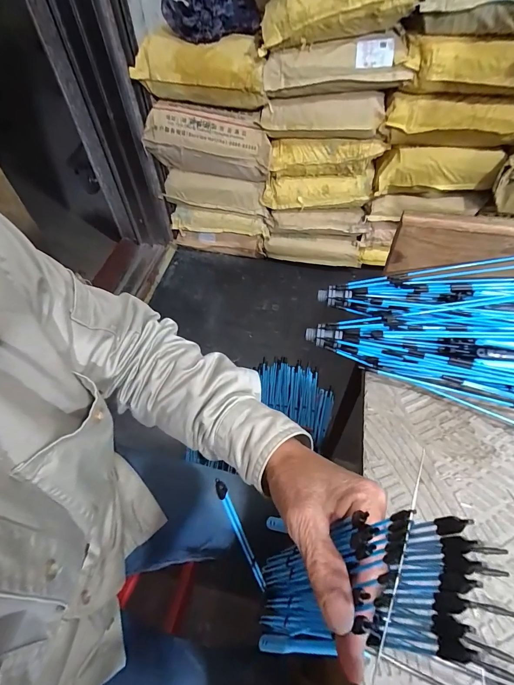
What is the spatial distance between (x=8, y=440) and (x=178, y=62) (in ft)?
4.013

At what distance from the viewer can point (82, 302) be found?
274 millimetres

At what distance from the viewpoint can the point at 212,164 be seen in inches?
49.44

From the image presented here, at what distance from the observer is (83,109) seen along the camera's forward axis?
1177 millimetres

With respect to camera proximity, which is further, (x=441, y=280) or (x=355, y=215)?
(x=355, y=215)

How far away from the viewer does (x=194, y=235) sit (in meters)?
1.503

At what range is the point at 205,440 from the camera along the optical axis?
29.3 centimetres

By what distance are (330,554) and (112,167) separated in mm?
1525

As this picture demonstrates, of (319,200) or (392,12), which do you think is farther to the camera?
(319,200)

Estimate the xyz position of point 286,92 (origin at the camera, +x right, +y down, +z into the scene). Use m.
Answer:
(0.091, -0.767, 1.055)

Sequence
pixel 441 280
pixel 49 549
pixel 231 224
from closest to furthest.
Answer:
pixel 49 549 → pixel 441 280 → pixel 231 224

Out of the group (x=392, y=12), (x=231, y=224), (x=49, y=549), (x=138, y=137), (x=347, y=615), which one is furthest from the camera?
(x=231, y=224)

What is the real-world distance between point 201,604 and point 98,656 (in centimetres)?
53.5

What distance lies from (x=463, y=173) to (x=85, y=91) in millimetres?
1271

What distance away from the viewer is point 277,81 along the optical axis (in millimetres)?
1021

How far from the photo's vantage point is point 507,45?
909 millimetres

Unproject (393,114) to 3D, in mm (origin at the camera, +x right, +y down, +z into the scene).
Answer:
(418, -700, 1057)

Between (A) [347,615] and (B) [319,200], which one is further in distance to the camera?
(B) [319,200]

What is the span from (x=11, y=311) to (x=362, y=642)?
26.6cm

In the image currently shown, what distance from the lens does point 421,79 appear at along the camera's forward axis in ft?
3.216

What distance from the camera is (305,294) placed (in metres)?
1.420

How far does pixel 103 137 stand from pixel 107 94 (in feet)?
0.474

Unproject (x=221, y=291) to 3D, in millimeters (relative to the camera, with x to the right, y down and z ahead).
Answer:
(-153, -218, 1472)
